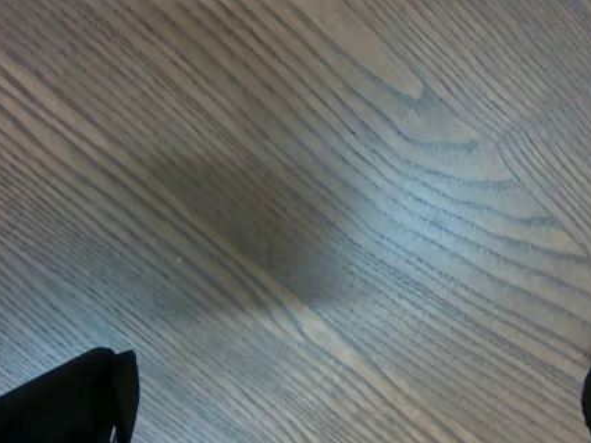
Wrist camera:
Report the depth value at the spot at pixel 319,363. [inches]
About 9.5 inches from the camera.
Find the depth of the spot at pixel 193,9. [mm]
Around 214 millimetres.
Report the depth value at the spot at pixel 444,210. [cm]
23.2 centimetres.
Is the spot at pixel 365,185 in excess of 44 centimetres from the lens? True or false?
false
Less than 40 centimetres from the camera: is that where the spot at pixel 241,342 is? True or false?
true
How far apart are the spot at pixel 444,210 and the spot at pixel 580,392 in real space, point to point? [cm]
It comes to 14.2 centimetres.
